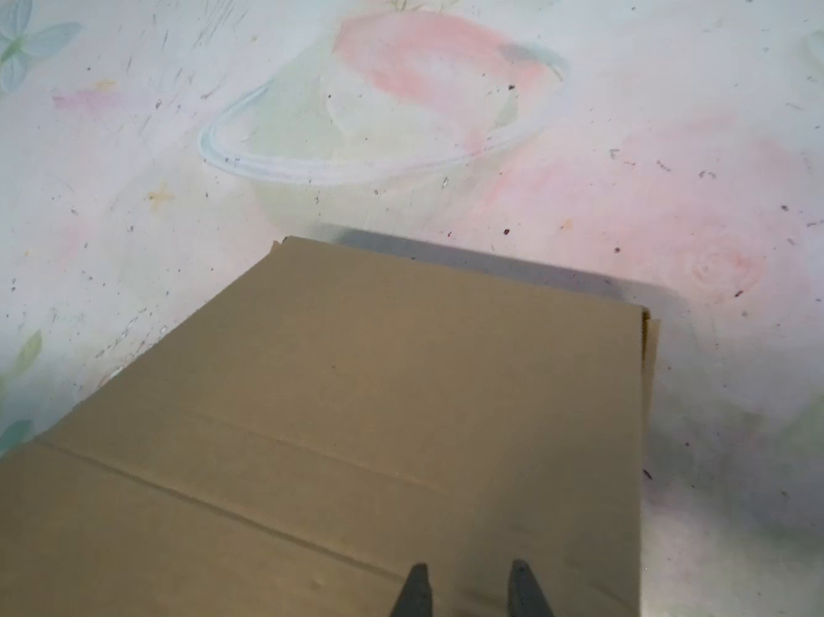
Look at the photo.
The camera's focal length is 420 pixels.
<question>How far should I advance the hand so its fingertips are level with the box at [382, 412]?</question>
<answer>0.064 m</answer>
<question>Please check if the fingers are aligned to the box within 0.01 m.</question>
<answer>no</answer>
